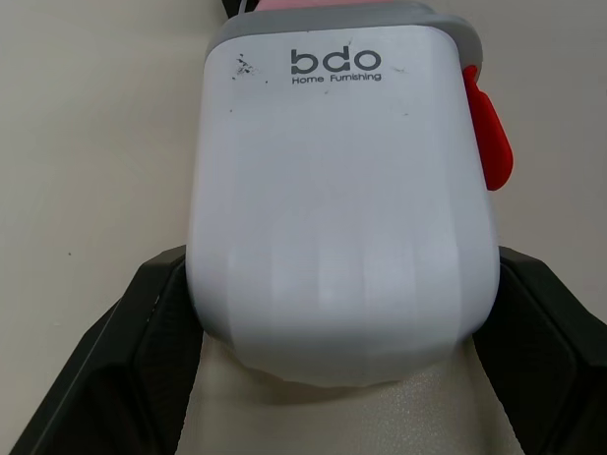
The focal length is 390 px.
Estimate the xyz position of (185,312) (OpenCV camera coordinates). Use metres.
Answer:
(-0.023, 0.017, 0.076)

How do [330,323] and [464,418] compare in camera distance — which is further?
[464,418]

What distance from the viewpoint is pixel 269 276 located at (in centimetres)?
6.7

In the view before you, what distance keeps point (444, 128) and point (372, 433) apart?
0.230 feet

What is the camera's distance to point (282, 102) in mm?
84

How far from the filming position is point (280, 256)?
69 mm

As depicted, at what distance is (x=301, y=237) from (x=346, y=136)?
2.4cm

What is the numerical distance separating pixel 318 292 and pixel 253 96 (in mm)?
46

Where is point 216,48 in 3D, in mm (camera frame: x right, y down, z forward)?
(-20, -42, 92)

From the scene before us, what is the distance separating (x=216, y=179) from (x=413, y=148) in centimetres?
4.0

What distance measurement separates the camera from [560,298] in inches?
2.60

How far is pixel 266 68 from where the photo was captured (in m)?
0.086

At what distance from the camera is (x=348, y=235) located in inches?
2.75

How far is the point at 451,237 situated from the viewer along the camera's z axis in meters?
0.070

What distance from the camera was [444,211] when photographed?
0.072 meters

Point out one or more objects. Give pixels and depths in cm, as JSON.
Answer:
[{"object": "red latch", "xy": [490, 142], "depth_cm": 9.7}]
